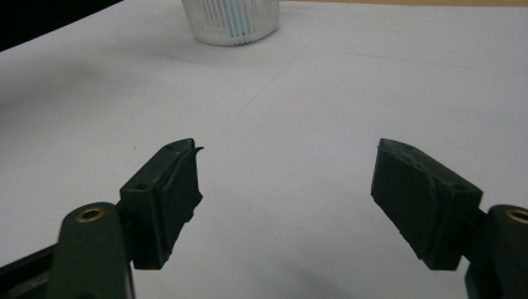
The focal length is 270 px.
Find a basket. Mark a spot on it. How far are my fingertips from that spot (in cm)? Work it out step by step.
Where the fingertips would meet: at (285, 165), depth ~ 11.2 cm
Basket: at (229, 20), depth ~ 31.3 cm
Forward = object depth - fingertip depth = 31.3 - 11.2 = 20.1 cm
Right of the fingertips ~ -4.8 cm
Down from the fingertips ~ -15.6 cm
Distance = sqrt(forward**2 + right**2 + down**2) = sqrt(20.1**2 + (-4.8)**2 + (-15.6)**2) = 25.9 cm
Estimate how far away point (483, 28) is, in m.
0.289
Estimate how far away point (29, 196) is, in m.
0.203
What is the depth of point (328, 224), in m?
0.154
